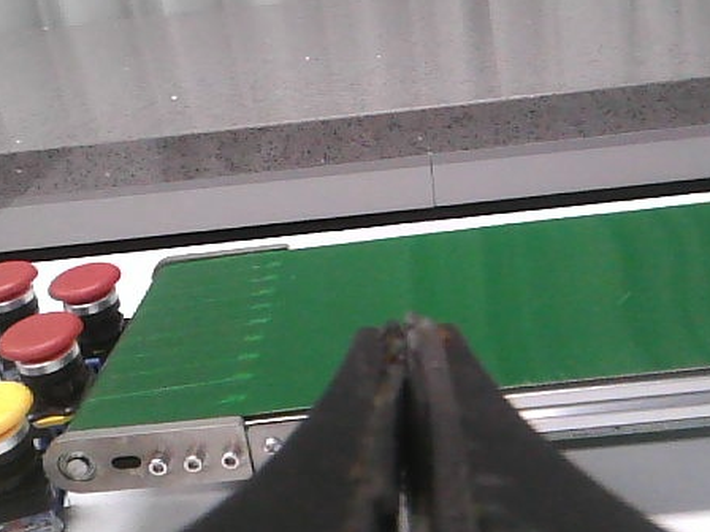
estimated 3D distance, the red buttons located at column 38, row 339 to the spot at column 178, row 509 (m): 0.11
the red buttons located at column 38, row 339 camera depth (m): 0.39
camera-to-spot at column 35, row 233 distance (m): 0.65
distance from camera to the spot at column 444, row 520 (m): 0.08
